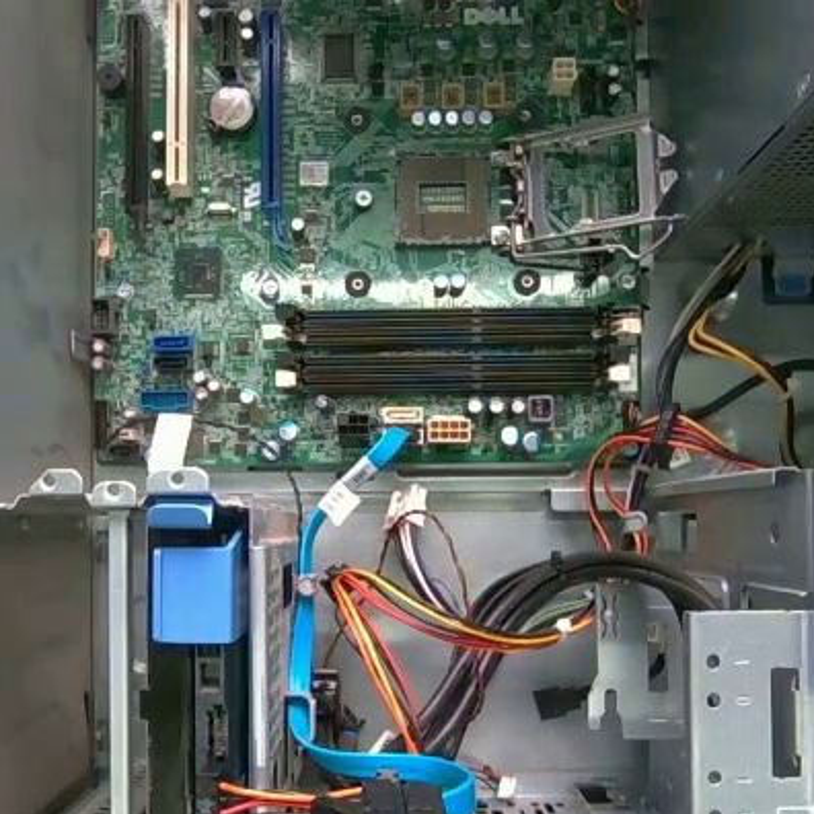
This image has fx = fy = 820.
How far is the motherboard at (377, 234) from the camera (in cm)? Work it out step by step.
Actual span ≈ 24.0 cm
Opposite edges: (95, 234), (644, 234)
Apparent span = 644 − 95 = 549 px
Depth = focal length × actual span / apparent span = 820 × 24.0 / 549 = 35.8 cm
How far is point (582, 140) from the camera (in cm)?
34.5
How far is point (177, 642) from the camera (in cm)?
22.3
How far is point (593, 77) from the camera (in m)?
0.358
